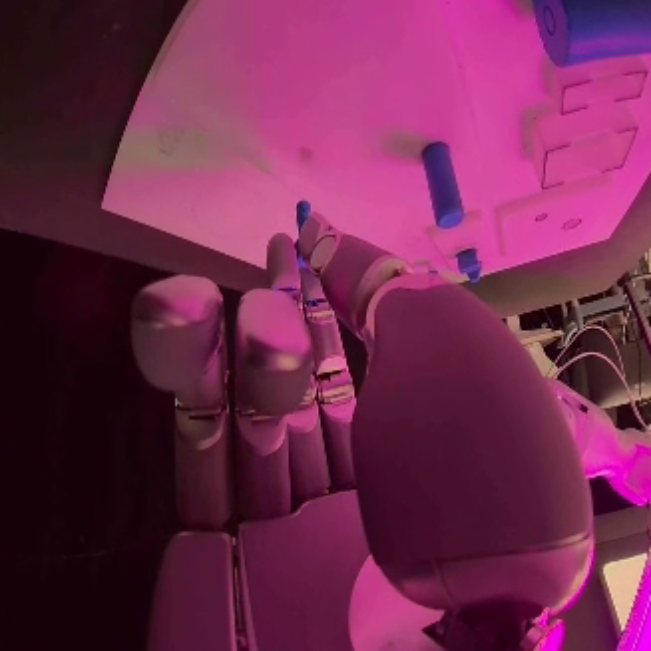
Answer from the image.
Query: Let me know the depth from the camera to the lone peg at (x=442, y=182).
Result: Estimated at 12.3 centimeters.
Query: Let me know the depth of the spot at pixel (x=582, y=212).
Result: Estimated at 17.2 centimeters.
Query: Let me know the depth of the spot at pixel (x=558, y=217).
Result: Estimated at 18.6 centimeters.
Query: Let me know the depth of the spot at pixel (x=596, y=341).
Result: Estimated at 99.3 centimeters.
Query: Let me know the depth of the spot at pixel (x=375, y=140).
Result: Estimated at 14.1 centimeters.
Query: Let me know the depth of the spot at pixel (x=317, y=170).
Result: Estimated at 16.2 centimeters.
